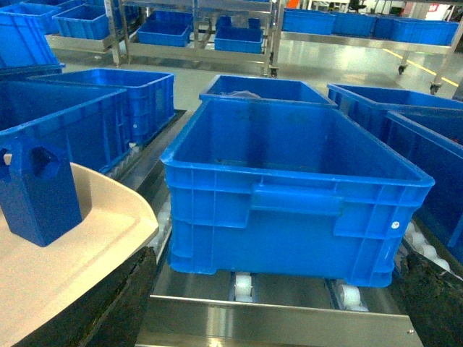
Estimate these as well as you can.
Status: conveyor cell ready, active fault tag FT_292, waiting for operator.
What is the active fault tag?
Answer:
FT_292
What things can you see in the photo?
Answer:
There are many blue bins, metal conveyor tracks with rollers, a curved tan surface with a blue block on it, and dark gripper parts at the bottom edge.
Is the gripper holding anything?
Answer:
No, the gripper doesn't appear to be holding anything.
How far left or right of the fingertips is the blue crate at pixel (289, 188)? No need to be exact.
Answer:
Right 2 in.
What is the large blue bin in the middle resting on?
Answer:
The large blue bin is on a metal conveyor track with rollers.
